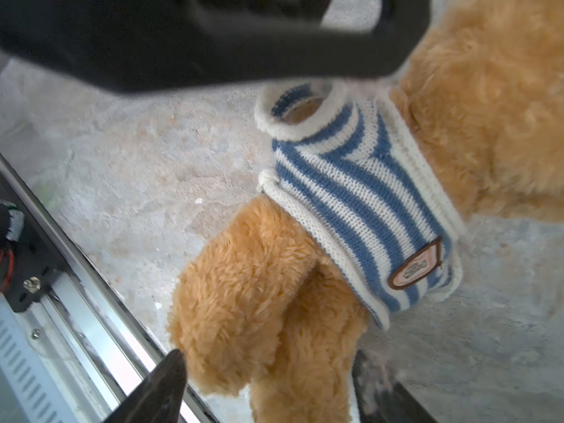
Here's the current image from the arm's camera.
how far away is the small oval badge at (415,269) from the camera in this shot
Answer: 0.144 m
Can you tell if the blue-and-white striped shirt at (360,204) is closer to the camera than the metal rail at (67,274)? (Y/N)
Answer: Y
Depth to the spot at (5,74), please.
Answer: 0.363 m
